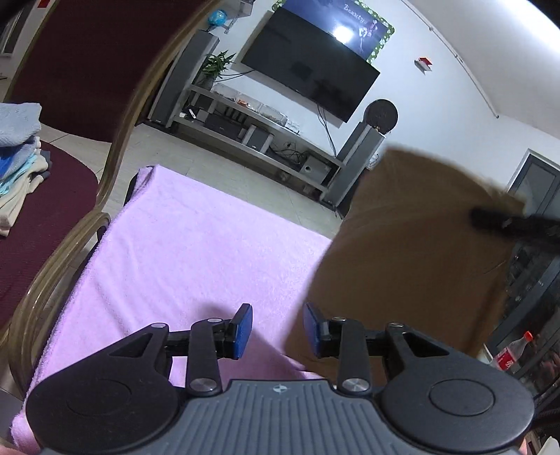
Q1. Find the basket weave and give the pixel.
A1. I don't see the basket weave anywhere in the frame.

Q2. Is the separation between pixel <104, 199> and the camera under 67 cm? True or false?
A2. true

Q3. What's the distance from my viewpoint to the potted plant? Use cm. Use a full sentence.
A3. From the lens, the potted plant is about 181 cm away.

Q4. Locate a wall television with one point.
A4. <308, 67>

Q5. At which pixel can you see the pink towel, and how far away, in cm?
A5. <195, 252>, 40 cm

